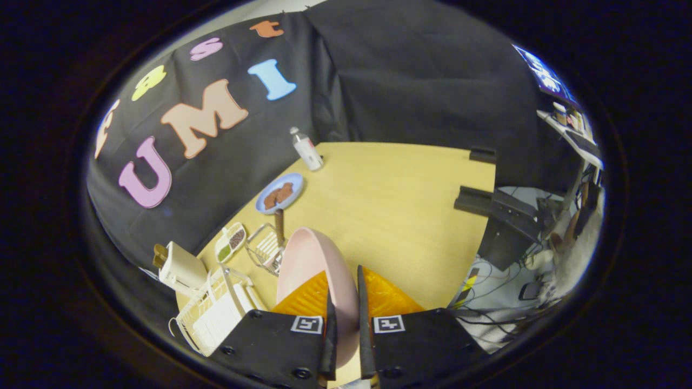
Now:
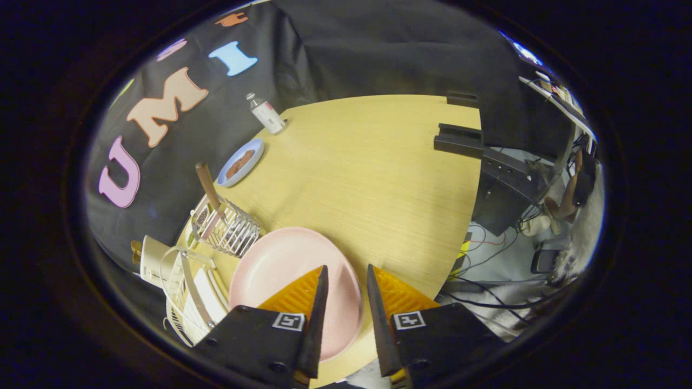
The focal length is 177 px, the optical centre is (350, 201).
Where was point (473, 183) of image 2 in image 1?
[478, 237]
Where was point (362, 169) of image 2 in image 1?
[394, 220]
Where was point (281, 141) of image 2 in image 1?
[318, 179]
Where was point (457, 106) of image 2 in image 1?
[477, 163]
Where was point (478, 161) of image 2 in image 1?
[485, 219]
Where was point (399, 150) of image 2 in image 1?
[425, 206]
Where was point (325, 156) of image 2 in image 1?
[363, 203]
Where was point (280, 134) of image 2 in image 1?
[318, 172]
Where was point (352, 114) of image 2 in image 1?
[386, 163]
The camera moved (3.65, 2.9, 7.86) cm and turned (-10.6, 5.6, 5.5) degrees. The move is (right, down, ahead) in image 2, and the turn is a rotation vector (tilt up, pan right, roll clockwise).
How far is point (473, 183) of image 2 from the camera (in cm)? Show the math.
Same point in image 1: (478, 237)
Lens distortion: too large to triangulate
Depth by eye ≈ 18.6 cm
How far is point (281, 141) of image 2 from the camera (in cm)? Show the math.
Same point in image 1: (318, 179)
Lens distortion: too large to triangulate
Depth by eye ≈ 48.6 cm
